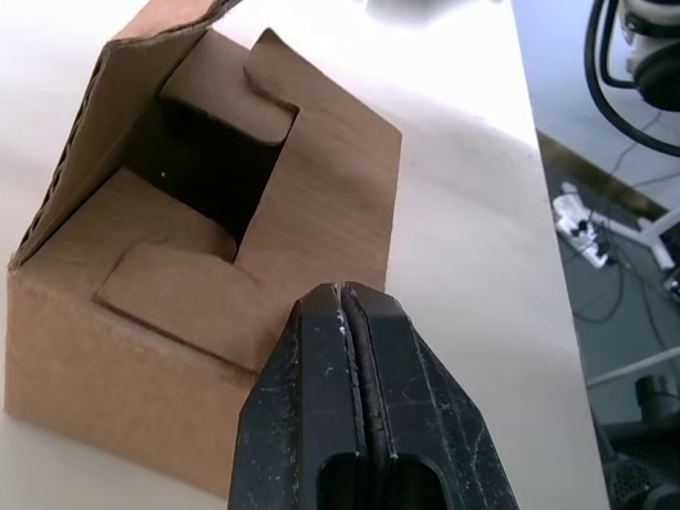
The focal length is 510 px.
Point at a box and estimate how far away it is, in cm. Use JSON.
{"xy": [192, 279], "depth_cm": 10.1}
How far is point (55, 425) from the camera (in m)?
0.115
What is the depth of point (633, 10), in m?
0.250
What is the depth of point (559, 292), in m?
0.273
